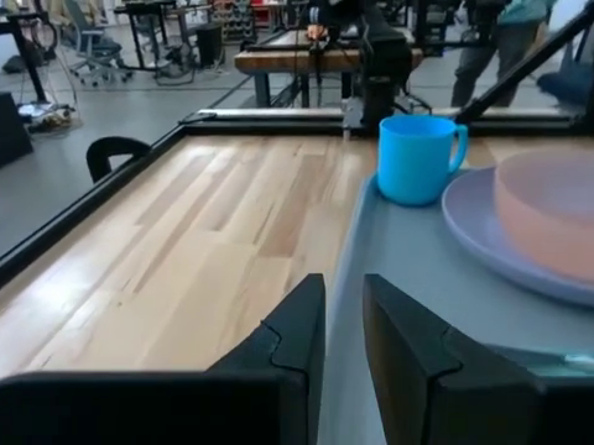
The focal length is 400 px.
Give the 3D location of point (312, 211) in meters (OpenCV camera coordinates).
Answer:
(0.020, -0.013, 0.504)

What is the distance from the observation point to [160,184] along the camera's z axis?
0.598 meters

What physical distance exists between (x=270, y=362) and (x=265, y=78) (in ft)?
6.343

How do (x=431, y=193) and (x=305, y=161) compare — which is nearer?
(x=431, y=193)

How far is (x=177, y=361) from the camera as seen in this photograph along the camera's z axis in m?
0.309

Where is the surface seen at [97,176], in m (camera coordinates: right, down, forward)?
(-0.321, -0.075, 0.655)

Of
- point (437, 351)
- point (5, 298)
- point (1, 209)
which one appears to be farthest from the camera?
point (1, 209)

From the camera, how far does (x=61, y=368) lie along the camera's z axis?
309 millimetres

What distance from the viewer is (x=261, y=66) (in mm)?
1787

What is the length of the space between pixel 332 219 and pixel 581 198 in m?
0.287

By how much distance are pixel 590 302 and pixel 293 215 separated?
31.3 cm

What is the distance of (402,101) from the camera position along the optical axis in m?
0.719

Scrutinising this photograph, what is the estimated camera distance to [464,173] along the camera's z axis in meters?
0.530

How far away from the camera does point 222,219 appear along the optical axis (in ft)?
1.643

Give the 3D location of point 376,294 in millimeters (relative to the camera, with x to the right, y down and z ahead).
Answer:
(18, 16, 90)

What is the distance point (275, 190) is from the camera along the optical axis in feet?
1.852

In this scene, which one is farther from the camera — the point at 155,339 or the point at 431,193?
the point at 431,193

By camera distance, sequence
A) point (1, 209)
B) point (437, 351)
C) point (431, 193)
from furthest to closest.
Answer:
point (1, 209), point (431, 193), point (437, 351)

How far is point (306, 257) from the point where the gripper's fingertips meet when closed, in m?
0.310

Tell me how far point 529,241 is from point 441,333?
0.346 m

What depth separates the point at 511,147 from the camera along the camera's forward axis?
64.4 cm

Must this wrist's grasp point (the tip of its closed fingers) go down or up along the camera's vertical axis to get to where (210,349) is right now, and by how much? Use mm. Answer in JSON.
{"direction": "down", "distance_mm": 80}

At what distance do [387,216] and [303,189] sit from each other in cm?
13.5

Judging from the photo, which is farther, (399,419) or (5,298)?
(5,298)

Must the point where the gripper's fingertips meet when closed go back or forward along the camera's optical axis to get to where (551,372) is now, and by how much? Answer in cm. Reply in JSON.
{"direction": "forward", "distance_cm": 16.2}

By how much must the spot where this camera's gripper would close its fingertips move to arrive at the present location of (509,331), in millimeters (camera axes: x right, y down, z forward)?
(152, 66, 196)

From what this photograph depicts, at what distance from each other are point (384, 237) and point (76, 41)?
18.503 ft
